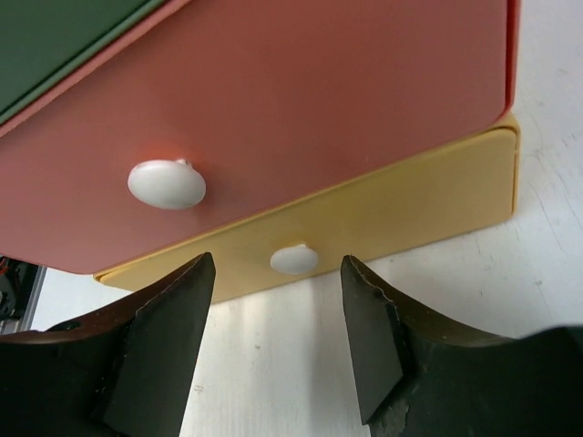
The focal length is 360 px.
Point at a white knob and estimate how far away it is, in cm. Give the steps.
Location: (165, 184)
Edge pixels: (127, 184), (205, 184)
Apparent size = 205 − 127 = 78 px
Actual size ≈ 2.1 cm
Distance from the camera = focal length × actual size ÷ apparent size = 360 × 2.1 ÷ 78 = 9.7 cm
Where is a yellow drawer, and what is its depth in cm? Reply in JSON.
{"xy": [452, 190], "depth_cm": 12.4}
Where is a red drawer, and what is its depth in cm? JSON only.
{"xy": [284, 97], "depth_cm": 8.3}
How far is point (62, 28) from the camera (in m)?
0.06
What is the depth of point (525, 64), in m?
0.18
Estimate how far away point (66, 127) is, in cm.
8.5
